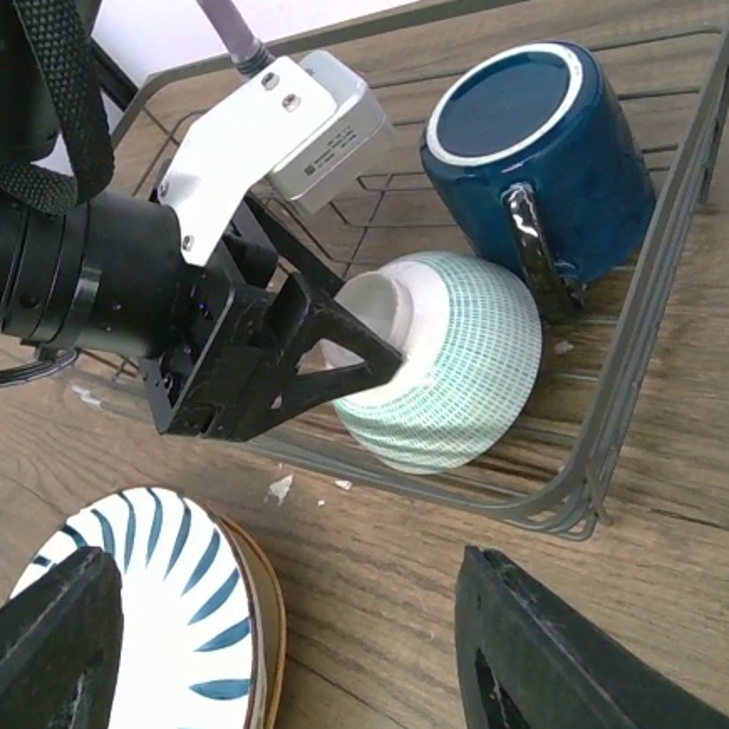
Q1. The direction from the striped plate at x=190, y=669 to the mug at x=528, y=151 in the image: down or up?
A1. up

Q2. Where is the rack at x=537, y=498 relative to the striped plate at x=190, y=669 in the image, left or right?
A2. right

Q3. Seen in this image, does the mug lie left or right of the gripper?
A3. right

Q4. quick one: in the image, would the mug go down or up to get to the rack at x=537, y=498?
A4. down

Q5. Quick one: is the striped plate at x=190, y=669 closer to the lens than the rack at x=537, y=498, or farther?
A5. farther

